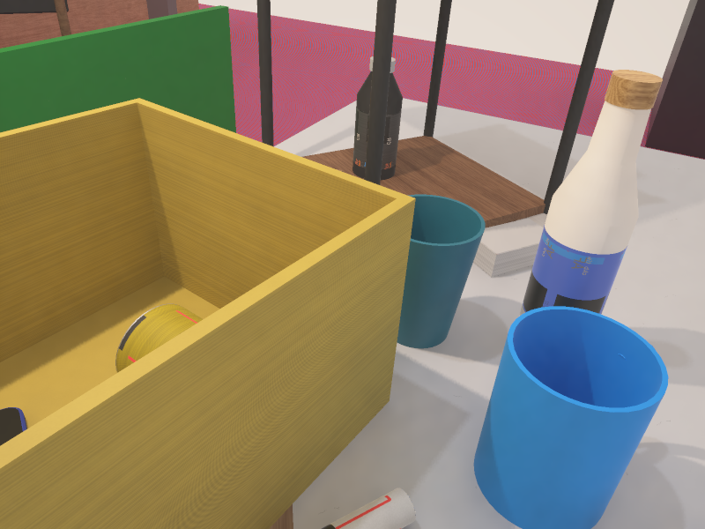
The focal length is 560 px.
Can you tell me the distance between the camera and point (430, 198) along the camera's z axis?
0.472m

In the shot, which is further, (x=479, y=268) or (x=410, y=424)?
(x=479, y=268)

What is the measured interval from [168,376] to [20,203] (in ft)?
0.864

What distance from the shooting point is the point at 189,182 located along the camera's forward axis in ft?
1.463

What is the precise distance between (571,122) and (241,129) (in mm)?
2252

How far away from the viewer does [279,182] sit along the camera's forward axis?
1.252 ft

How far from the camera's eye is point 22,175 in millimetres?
391

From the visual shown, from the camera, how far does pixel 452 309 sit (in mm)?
459

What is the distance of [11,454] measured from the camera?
0.558 feet

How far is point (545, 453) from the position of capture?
30.7cm

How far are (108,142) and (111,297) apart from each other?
0.138 m

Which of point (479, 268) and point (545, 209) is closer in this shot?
point (479, 268)

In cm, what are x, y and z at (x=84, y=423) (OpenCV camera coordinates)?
(-8.9, 5.3, 18.6)

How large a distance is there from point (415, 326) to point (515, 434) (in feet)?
0.508

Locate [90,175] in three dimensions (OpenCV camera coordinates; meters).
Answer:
(-0.202, -0.069, 0.433)

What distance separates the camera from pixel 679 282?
583 mm

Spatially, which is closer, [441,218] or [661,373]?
[661,373]
